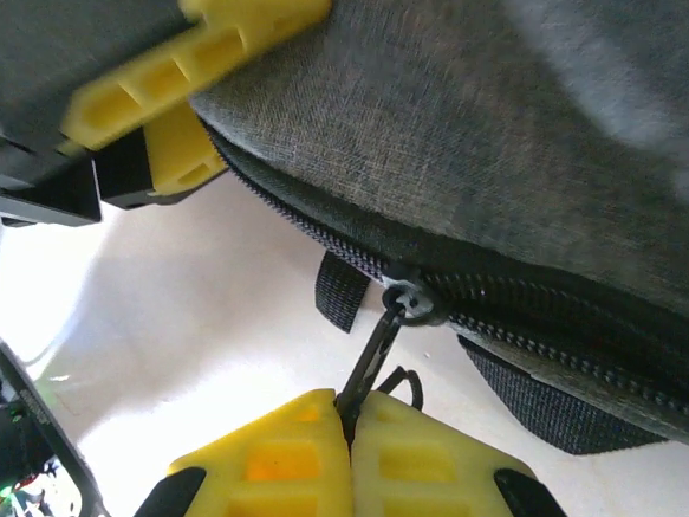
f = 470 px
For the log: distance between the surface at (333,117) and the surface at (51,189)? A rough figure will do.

approximately 7 centimeters

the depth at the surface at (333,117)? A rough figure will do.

approximately 10 centimeters

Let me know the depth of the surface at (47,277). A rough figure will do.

approximately 37 centimeters

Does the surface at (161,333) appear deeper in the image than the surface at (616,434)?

yes

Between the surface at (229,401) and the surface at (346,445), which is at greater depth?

the surface at (229,401)

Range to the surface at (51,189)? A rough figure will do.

approximately 11 centimeters

